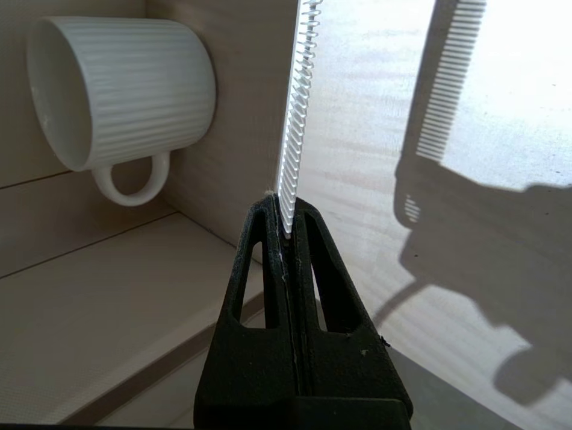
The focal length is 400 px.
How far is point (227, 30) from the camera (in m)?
0.255
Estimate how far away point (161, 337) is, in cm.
23.3
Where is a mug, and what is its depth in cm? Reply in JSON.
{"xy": [121, 90], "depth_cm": 22.7}
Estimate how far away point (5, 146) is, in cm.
27.4
